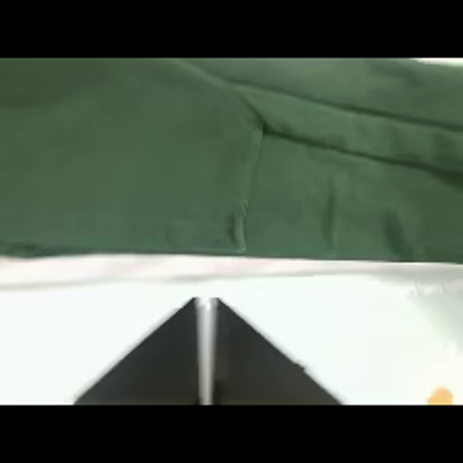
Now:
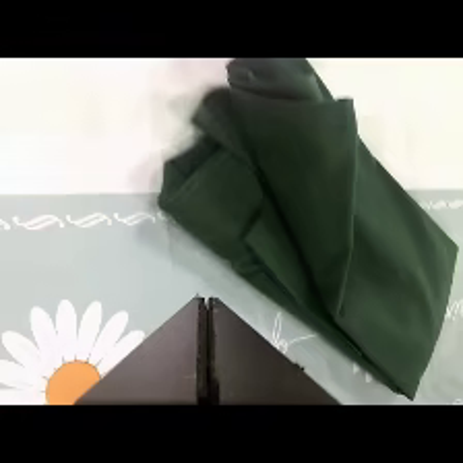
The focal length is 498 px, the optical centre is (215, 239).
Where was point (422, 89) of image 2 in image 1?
out of view
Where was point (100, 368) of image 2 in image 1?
out of view
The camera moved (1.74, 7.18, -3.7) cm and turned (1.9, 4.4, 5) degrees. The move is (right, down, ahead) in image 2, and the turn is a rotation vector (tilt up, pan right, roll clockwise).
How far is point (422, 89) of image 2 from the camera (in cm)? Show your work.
Match in image 1: out of view, so can't triangulate
Depth ≈ 57.0 cm
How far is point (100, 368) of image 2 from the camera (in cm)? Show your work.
Match in image 1: out of view, so can't triangulate
Depth ≈ 34.1 cm
